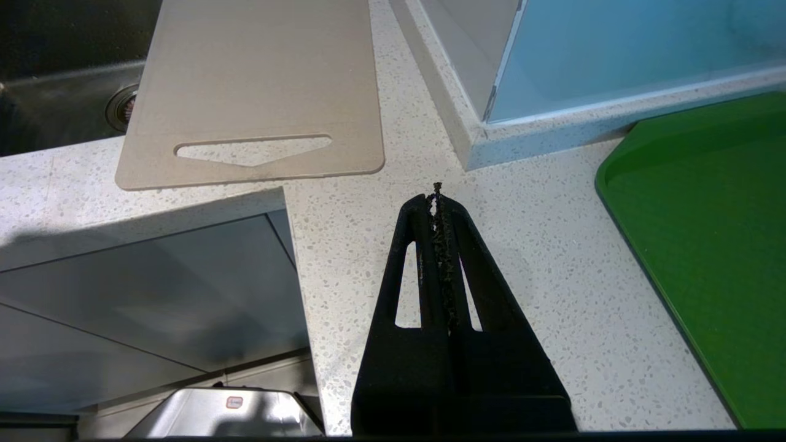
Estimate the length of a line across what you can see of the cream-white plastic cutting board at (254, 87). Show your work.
Real size ≈ 24.0 cm
Edges: (137, 95), (375, 79)
Size in the image = √((375 - 137)² + (95 - 79)²) = 239 px
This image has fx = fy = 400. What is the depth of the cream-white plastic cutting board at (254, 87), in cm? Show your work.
Distance = focal length × real size / size in the image = 400 × 24.0 / 239 = 40.2 cm
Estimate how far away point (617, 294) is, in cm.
31.4
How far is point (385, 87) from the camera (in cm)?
41.2
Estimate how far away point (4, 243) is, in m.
0.316
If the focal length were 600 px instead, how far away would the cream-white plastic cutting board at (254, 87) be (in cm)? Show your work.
Distance = focal length × real size / size in the image = 600 × 24.0 / 239 = 60.3 cm
